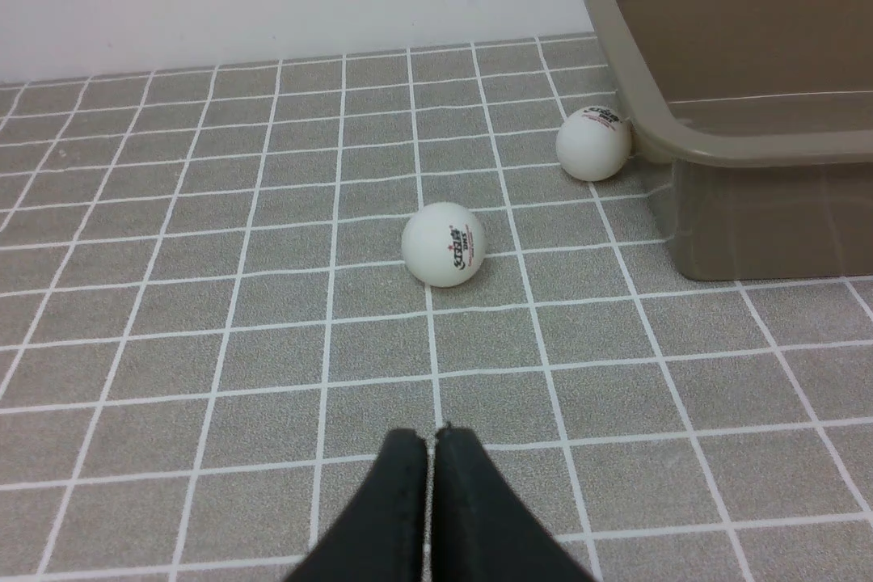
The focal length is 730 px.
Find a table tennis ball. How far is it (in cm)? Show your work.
Position in the image: (444, 237)
Opposite edges: (443, 202), (443, 286)
Apparent size = 286 - 202 = 84 px
Actual size: about 4.0 cm
Distance from the camera = focal length * actual size / apparent size = 730 * 4.0 / 84 = 34.8 cm
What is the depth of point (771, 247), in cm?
32.4
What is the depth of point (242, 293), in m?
0.359
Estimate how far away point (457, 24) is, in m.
0.545
